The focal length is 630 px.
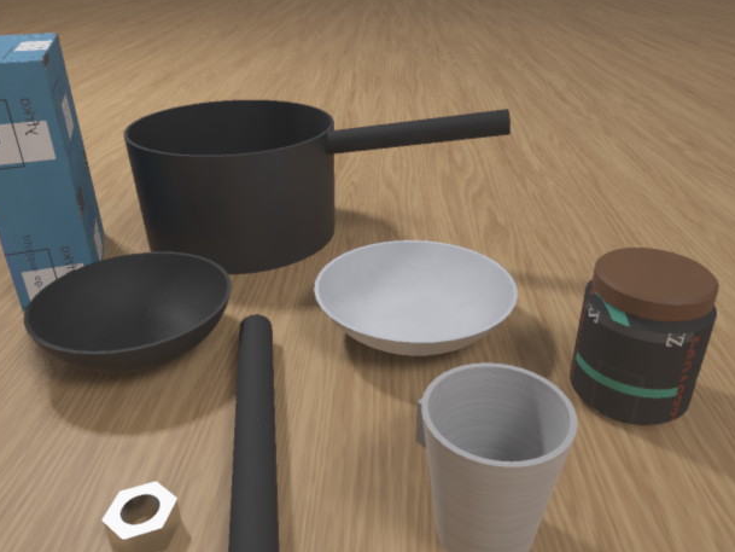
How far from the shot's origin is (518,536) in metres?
0.297

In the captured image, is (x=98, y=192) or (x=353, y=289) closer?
(x=353, y=289)

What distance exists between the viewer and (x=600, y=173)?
0.813m

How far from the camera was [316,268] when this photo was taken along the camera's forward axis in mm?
592

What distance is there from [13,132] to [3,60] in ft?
0.164

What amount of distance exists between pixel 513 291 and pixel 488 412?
0.163 metres

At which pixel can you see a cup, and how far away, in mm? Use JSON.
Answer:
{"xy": [500, 429], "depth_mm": 335}

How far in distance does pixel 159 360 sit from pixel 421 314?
206 mm

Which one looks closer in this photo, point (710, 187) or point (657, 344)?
point (657, 344)

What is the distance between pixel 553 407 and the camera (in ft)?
1.008

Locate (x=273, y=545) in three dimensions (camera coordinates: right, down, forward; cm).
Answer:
(-4.6, 13.0, 30.4)

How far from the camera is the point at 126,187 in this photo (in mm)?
782

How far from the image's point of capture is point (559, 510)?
1.130 feet

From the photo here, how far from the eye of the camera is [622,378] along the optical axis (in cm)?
38.5

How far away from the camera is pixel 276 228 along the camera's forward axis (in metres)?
0.573

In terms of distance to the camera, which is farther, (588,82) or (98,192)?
(588,82)

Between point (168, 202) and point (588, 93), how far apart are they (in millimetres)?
929

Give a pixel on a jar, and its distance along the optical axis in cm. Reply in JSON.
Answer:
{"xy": [643, 335], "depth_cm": 36.5}

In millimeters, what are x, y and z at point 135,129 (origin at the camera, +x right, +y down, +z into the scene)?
(-229, -144, 619)

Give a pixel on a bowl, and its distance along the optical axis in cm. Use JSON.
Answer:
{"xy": [129, 311], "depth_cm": 51.7}
